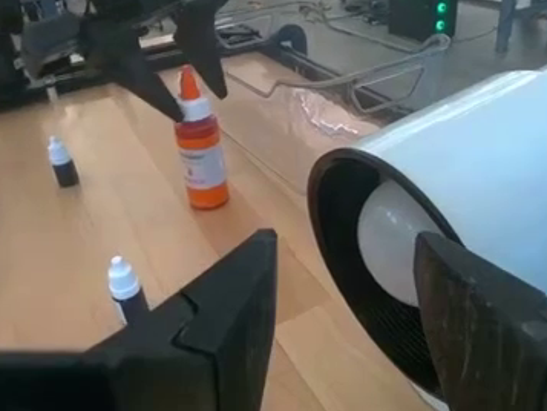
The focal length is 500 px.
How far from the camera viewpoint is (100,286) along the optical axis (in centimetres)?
35.3

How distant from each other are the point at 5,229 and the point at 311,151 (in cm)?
27.8

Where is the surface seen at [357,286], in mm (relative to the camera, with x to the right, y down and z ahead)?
(39, 37, 229)

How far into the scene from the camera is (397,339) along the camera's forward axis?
0.22 metres

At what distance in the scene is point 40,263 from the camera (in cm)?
38.0

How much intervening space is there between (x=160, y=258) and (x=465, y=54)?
2.98m

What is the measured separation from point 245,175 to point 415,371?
0.931 ft

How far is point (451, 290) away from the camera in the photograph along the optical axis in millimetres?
85

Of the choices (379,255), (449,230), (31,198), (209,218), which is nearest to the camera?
(449,230)

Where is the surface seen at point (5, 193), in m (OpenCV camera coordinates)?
(-0.248, -0.011, 0.469)

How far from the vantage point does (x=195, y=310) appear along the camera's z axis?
0.227ft

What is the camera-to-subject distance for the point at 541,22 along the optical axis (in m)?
3.29

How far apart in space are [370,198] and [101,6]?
0.26 m

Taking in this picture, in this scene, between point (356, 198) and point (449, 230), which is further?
point (356, 198)

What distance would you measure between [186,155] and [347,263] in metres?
0.21

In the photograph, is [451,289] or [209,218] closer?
[451,289]

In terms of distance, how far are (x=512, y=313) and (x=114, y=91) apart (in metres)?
0.67

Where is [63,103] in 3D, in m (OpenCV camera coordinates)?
(-0.272, -0.133, 0.649)

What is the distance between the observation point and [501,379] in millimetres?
71

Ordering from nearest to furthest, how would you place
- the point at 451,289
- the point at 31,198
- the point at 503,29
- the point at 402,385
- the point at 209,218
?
the point at 451,289, the point at 402,385, the point at 209,218, the point at 31,198, the point at 503,29

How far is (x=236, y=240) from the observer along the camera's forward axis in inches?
14.97

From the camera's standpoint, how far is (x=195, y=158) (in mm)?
396
